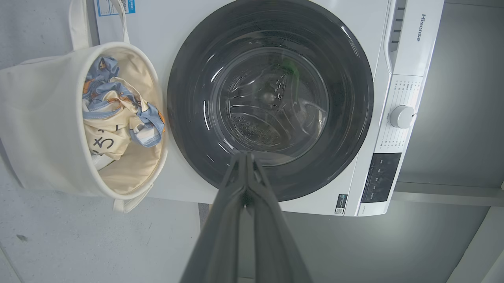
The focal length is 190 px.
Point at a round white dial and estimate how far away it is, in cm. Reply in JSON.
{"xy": [403, 114], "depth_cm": 43.3}
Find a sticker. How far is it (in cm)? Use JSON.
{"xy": [341, 197], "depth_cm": 53.1}
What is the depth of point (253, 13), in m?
0.406
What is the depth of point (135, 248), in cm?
72.3
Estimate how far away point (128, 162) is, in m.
0.490
